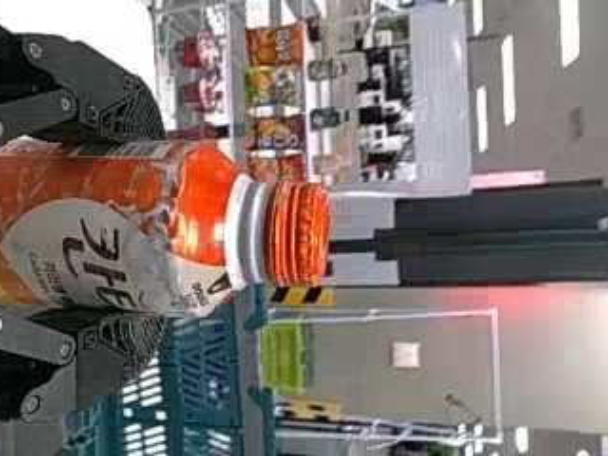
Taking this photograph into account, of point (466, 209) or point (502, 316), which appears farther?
point (502, 316)

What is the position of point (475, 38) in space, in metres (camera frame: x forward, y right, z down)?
(5.839, 2.486, -2.734)

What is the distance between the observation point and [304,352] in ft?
6.670

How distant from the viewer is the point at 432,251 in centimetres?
137.6

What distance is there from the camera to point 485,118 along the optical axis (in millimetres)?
6115

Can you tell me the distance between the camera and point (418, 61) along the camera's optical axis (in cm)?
151.8

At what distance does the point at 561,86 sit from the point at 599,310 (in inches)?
109.19

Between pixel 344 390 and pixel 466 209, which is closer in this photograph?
pixel 466 209

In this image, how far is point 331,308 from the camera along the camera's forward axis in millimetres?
2219

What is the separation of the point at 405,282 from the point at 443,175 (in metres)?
0.416

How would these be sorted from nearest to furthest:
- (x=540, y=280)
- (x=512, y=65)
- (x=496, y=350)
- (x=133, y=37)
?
(x=133, y=37)
(x=540, y=280)
(x=496, y=350)
(x=512, y=65)

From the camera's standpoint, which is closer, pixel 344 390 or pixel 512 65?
pixel 344 390

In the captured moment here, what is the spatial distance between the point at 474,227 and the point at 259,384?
104.6cm

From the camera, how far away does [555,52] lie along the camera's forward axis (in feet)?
12.927

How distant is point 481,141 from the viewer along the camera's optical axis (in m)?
6.182

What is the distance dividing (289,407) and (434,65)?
72.73 inches

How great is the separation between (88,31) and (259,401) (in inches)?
22.48

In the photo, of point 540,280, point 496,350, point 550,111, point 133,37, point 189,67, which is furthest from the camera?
point 550,111

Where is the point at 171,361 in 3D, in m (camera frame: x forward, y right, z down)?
(0.548, -0.174, 0.178)

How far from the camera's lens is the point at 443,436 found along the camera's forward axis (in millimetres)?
1847

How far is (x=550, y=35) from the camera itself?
13.346 feet

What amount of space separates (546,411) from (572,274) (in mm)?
991

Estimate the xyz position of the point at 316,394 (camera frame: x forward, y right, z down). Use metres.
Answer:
(2.281, 0.070, 0.924)
